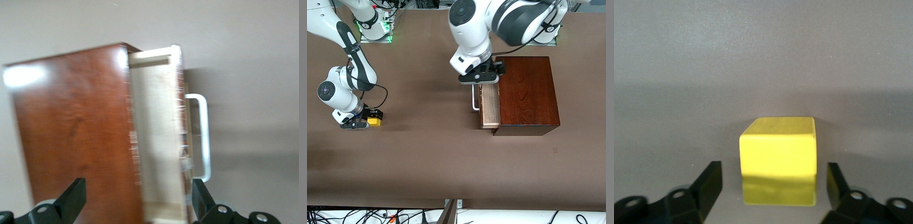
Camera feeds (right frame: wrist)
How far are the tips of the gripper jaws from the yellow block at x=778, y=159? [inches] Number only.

1.3

